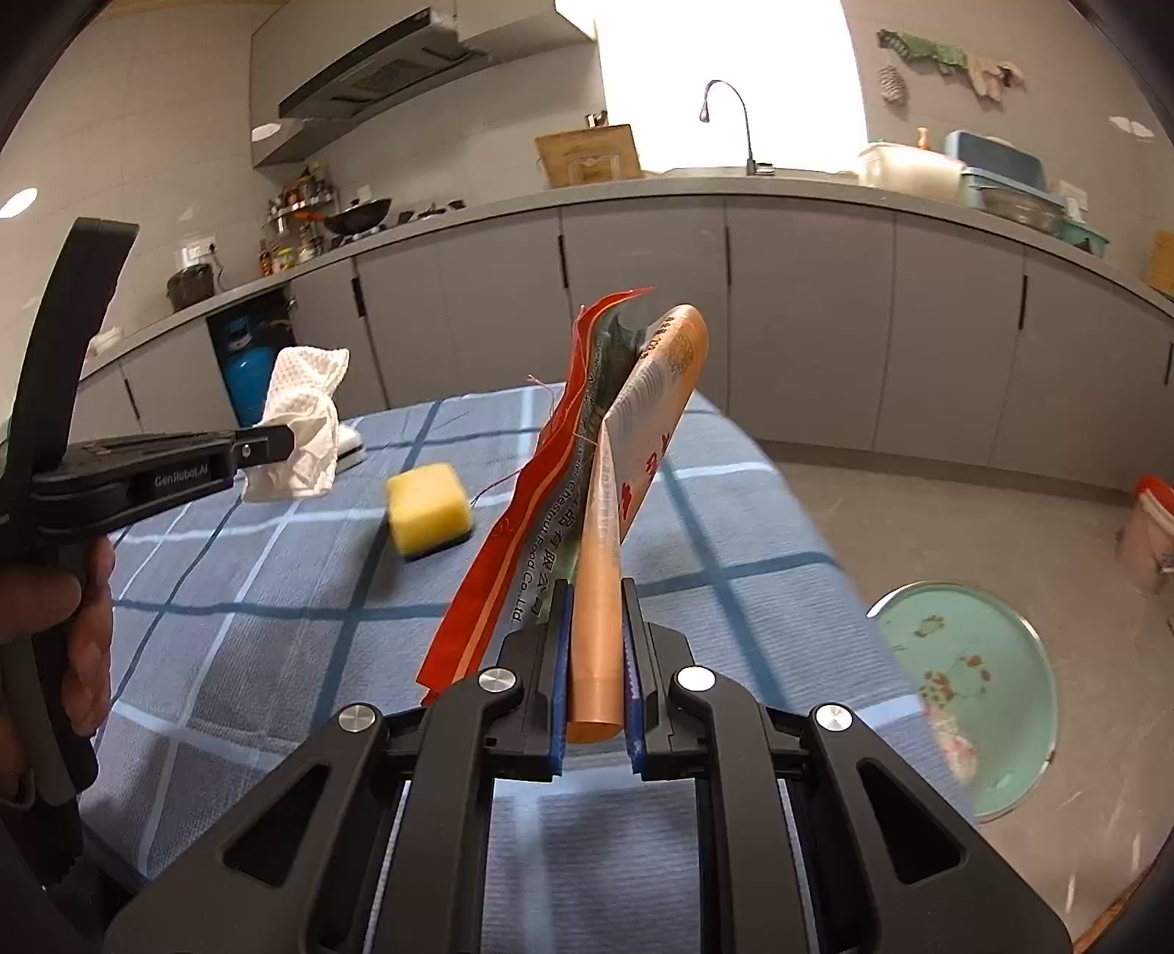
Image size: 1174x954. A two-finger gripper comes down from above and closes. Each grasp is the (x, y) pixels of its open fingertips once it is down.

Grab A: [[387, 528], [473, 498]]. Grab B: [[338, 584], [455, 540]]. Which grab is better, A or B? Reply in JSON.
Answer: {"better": "A", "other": "slips"}

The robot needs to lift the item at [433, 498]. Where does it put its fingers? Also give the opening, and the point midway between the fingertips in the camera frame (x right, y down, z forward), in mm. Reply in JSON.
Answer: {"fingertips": [[382, 533], [479, 498]], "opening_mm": 74, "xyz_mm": [-109, 23, 300]}

